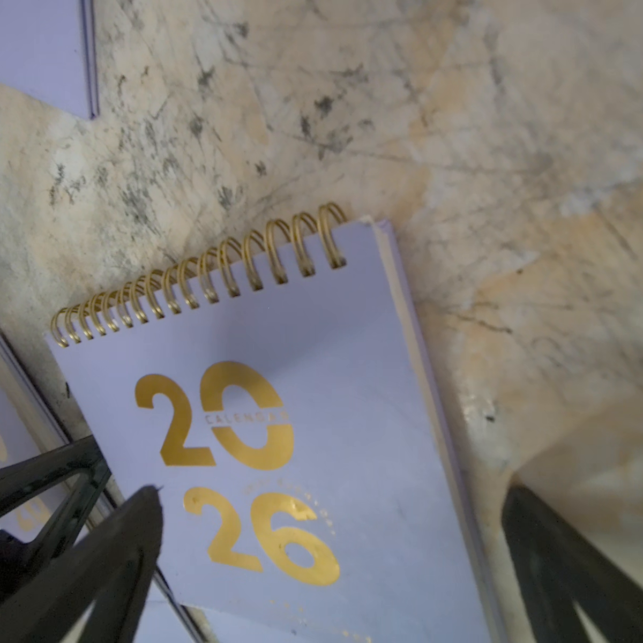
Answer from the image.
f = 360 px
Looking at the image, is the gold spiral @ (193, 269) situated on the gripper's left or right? Left, that's it.
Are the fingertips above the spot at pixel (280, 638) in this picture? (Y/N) Y.
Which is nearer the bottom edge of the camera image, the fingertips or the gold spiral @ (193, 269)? The fingertips are closer to the bottom edge than the gold spiral @ (193, 269).
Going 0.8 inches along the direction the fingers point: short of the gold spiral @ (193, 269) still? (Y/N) Y
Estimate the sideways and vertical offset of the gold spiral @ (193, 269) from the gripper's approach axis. Move 1.9 inches left and 1.8 inches up.
